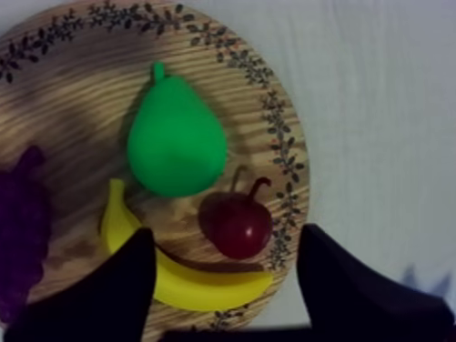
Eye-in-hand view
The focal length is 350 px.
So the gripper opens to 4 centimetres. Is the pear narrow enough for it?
no
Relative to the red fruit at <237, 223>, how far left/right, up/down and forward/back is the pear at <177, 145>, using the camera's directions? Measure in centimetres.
4.1 left, 5.6 up, 4.1 back
